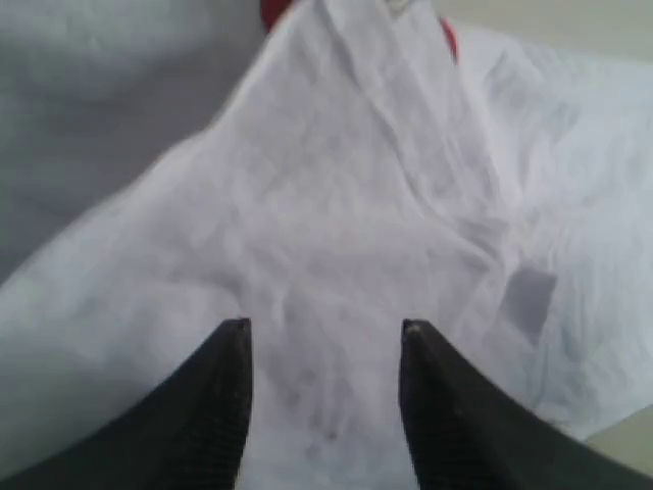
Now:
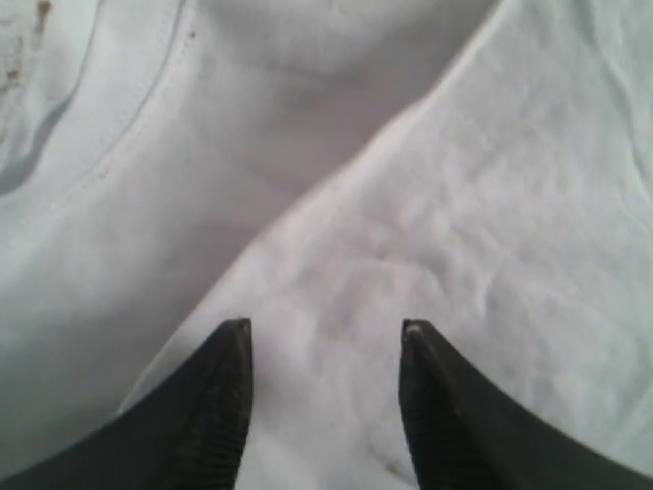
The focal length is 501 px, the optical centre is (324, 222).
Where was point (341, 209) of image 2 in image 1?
[125, 234]
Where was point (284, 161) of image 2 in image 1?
[55, 186]
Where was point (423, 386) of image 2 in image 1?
on the gripper
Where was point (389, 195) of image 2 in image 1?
[179, 217]
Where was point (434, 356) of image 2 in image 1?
on the gripper
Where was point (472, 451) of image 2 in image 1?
on the gripper
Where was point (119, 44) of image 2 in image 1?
out of view
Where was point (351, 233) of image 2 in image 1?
[138, 257]
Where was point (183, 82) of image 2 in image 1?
out of view
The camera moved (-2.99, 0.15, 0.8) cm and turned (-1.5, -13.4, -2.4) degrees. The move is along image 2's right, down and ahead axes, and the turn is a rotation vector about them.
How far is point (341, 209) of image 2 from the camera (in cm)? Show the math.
Same point in image 1: (125, 234)
Lens distortion: small
Corrected for the turn = (125, 234) rotated by (1.5, 13.4, 2.4) degrees = (251, 215)
Disparity in x = 251 - 341 = -90 px
Pixels from centre = 251 - 324 = -73 px
Depth = (focal length × move right - pixels from centre × move ahead) / disparity = (501 × (-2.99) - (-73) × 0.8) / (-90) = (-1497.99 - (-58.4)) / (-90) = -1439.59 / (-90) = 16.0 cm
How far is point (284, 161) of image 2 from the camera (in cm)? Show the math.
Same point in image 1: (55, 186)
Lens distortion: small
Corrected for the turn = (55, 186) rotated by (1.5, 13.4, 2.4) degrees = (193, 169)
Disparity in x = 193 - 284 = -91 px
Pixels from centre = 193 - 324 = -131 px
Depth = (focal length × move right - pixels from centre × move ahead) / disparity = (501 × (-2.99) - (-131) × 0.8) / (-91) = (-1497.99 - (-104.8)) / (-91) = -1393.19 / (-91) = 15.3 cm
